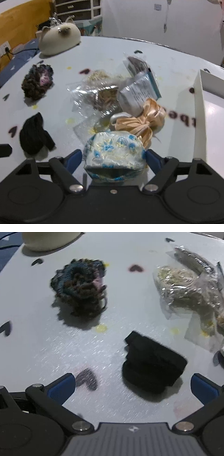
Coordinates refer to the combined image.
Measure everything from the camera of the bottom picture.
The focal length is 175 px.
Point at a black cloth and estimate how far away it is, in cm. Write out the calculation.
Pixel: (153, 366)
Opposite edges: (127, 353), (176, 380)
Size in pixels = sqrt((176 - 127)^2 + (380 - 353)^2) = 56 px
Actual size: about 6.6 cm
Distance from the camera = focal length * actual size / size in pixels = 175 * 6.6 / 56 = 20.6 cm
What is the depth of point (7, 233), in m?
0.54
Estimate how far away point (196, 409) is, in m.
0.20
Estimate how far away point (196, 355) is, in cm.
24.4
